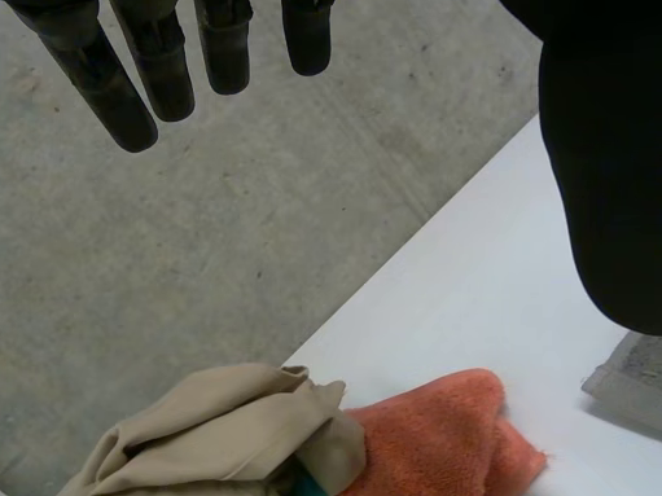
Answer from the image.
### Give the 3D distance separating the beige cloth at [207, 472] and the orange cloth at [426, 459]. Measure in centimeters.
Approximately 11.5 centimeters.

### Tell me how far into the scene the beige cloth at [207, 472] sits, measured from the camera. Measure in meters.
0.256 meters from the camera.

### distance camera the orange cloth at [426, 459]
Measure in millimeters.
The camera is 268 millimeters from the orange cloth at [426, 459].

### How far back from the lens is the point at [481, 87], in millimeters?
The point at [481, 87] sits about 677 millimeters away.

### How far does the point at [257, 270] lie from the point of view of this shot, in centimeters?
60.1 centimeters from the camera.

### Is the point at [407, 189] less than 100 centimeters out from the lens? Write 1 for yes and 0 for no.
1

